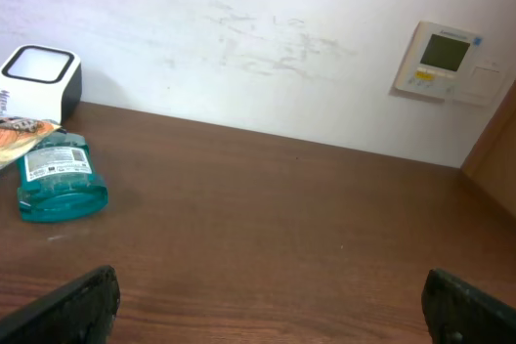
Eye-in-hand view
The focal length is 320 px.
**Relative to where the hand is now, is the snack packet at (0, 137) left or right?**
left

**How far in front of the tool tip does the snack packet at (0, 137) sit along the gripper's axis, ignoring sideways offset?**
around 224 mm

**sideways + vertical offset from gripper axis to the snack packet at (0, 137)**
271 mm left, then 32 mm down

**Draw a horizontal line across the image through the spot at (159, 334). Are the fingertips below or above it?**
above

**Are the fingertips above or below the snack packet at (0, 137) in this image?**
below

